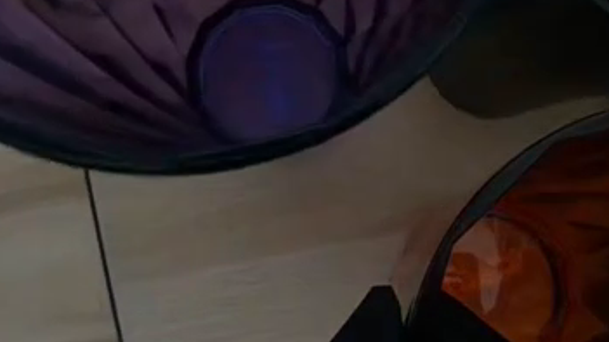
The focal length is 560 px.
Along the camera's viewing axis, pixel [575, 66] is 12.4 centimeters out.
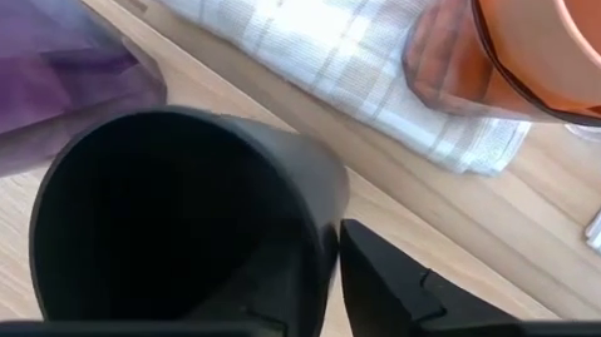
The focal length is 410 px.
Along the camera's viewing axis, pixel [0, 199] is 23.4 centimeters out.
